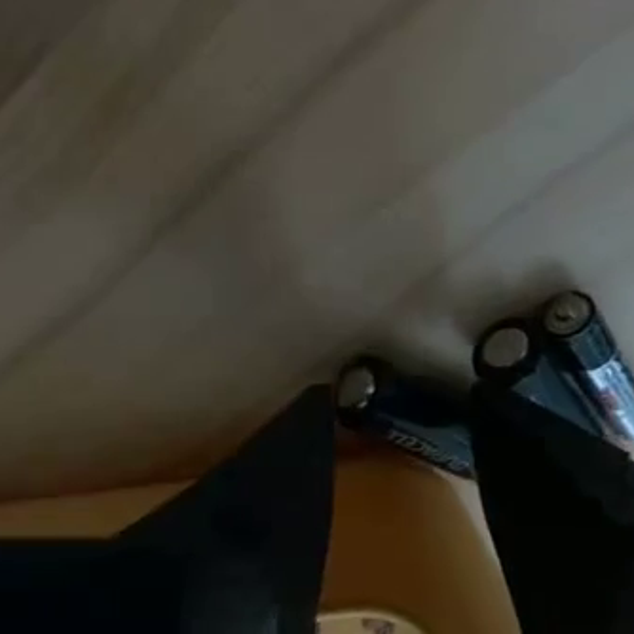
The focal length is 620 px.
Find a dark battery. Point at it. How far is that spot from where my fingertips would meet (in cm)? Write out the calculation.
Where the fingertips would meet: pixel (396, 401), depth ≈ 10.9 cm
Dark battery: pixel (405, 409), depth ≈ 11.2 cm
Forward = object depth - fingertip depth = 11.2 - 10.9 = 0.3 cm
Right of the fingertips ≈ 0.2 cm
Down from the fingertips ≈ 0.2 cm
Distance = √(forward² + right² + down²) = √(0.3² + 0.2² + 0.2²) = 0.4 cm
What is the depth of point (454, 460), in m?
0.118
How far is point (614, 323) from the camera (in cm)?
12.5
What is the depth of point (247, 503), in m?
0.063
